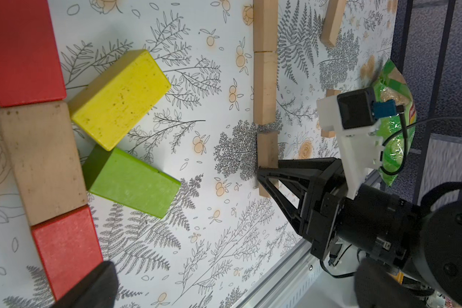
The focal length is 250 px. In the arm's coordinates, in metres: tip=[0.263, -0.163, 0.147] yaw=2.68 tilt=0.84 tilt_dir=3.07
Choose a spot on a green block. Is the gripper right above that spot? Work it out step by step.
Green block: at (120, 178)
Where the gripper would land: (125, 193)
Gap right in the image ≈ -0.002 m
Gap up in the image ≈ 0.011 m
Image right, in the arm's axes = (cos(yaw), sin(yaw)) = (cos(2.68), sin(2.68)) = (-0.895, 0.445)
Image up, in the arm's axes = (-sin(yaw), cos(yaw)) = (-0.445, -0.895)
Move = gap right × image right + gap up × image up = -0.002 × (-0.895, 0.445) + 0.011 × (-0.445, -0.895) = (-0.003, -0.011) m
Goal = tip + move = (0.263, -0.163) + (-0.003, -0.011) = (0.260, -0.174) m
Length of the move = √((-0.003)² + (-0.011)²) = 0.011 m
Lined up (within 0.02 m)? 0.011 < 0.02, so yes
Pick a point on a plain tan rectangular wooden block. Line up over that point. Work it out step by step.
Plain tan rectangular wooden block: at (36, 125)
Where the gripper would land: (125, 193)
Gap right in the image ≈ -0.042 m
Gap up in the image ≈ 0.048 m
Image right, in the arm's axes = (cos(yaw), sin(yaw)) = (cos(2.68), sin(2.68)) = (-0.895, 0.445)
Image up, in the arm's axes = (-sin(yaw), cos(yaw)) = (-0.445, -0.895)
Move = gap right × image right + gap up × image up = -0.042 × (-0.895, 0.445) + 0.048 × (-0.445, -0.895) = (0.016, -0.062) m
Goal = tip + move = (0.263, -0.163) + (0.016, -0.062) = (0.279, -0.225) m
Length of the move = √(0.016² + (-0.062)²) = 0.064 m
Already lined up (within 0.02 m)? 0.064 ≥ 0.02, so no
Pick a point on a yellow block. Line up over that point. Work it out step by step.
Yellow block: at (111, 105)
Where the gripper would land: (125, 193)
Gap right in the image ≈ -0.005 m
Gap up in the image ≈ 0.055 m
Image right, in the arm's axes = (cos(yaw), sin(yaw)) = (cos(2.68), sin(2.68)) = (-0.895, 0.445)
Image up, in the arm's axes = (-sin(yaw), cos(yaw)) = (-0.445, -0.895)
Move = gap right × image right + gap up × image up = -0.005 × (-0.895, 0.445) + 0.055 × (-0.445, -0.895) = (-0.020, -0.051) m
Goal = tip + move = (0.263, -0.163) + (-0.020, -0.051) = (0.243, -0.214) m
Length of the move = √((-0.020)² + (-0.051)²) = 0.055 m
Already lined up (within 0.02 m)? 0.055 ≥ 0.02, so no
